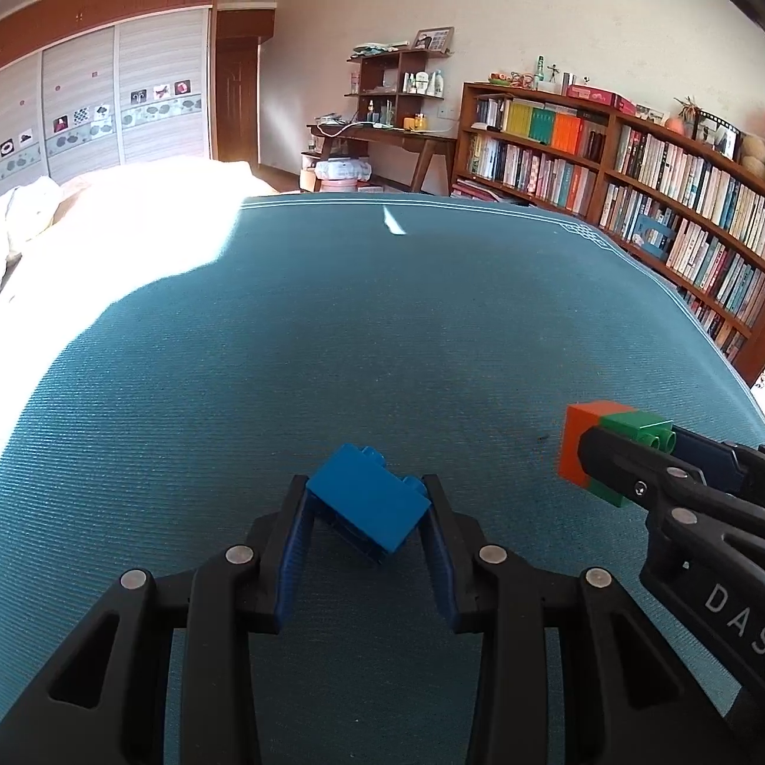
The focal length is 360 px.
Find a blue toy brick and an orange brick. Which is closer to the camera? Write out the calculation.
Blue toy brick: at (379, 508), depth: about 9.3 cm
Orange brick: at (581, 418), depth: about 11.8 cm
Depths: 9.3 < 11.8
Closer: blue toy brick
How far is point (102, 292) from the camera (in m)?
0.236
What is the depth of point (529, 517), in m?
0.132
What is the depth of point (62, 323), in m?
0.208
